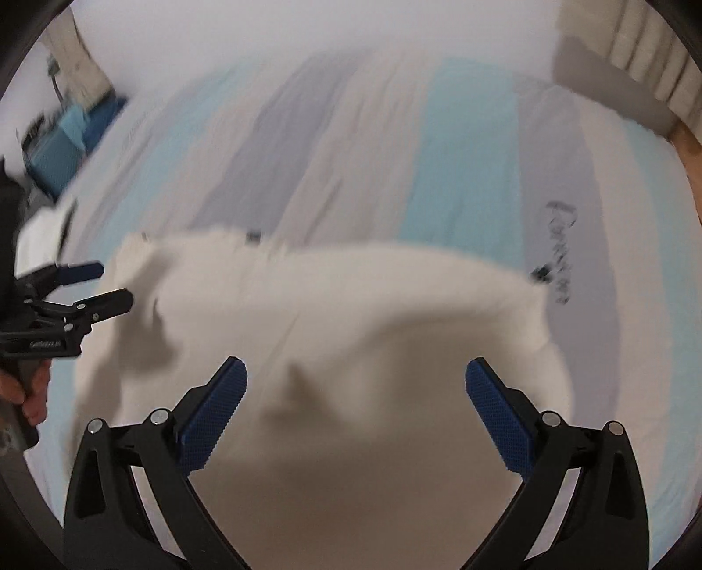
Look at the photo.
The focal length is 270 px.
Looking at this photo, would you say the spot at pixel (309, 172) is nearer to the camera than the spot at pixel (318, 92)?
yes

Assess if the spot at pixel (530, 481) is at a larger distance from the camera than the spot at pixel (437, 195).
no

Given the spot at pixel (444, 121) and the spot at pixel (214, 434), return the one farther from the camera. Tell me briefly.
The spot at pixel (444, 121) is the more distant one.

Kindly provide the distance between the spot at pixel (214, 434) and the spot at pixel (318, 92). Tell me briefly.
Somewhere around 51.2 centimetres.

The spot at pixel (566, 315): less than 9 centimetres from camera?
no

